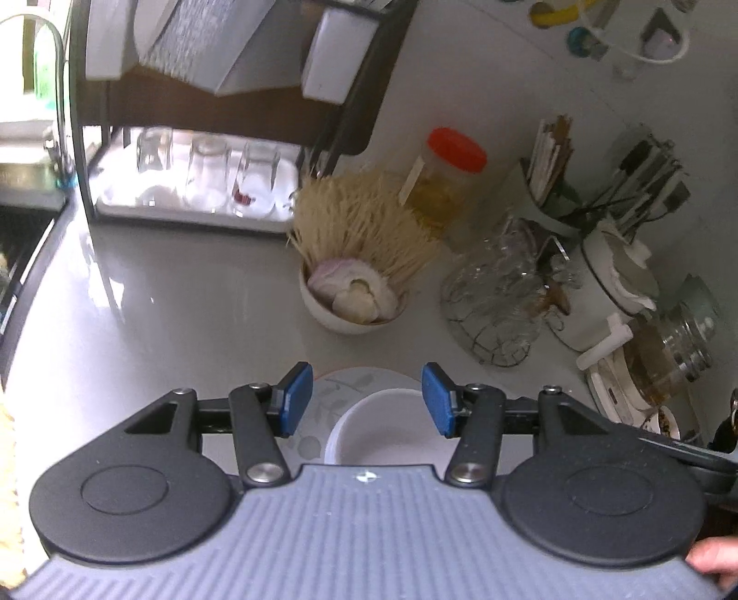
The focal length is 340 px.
Pixel [367, 24] appears at a camera distance of 9.3 inches.
The distance between the camera and pixel [366, 118] comes out to 15.7 inches.
Ranking pixel [629, 81] and pixel [104, 289] by depth, the farther comes out as pixel [629, 81].
From the look of it, pixel [219, 180] is 15.9 inches from the camera.
From pixel [219, 180] to pixel [104, 289] it is 7.9 inches.
From the look of it, pixel [260, 11] is 8.3 inches from the camera.
From where the picture was taken, pixel [557, 44] is about 14.4 inches away.
The distance of pixel [367, 24] from pixel [260, 11] is about 3.7 inches.
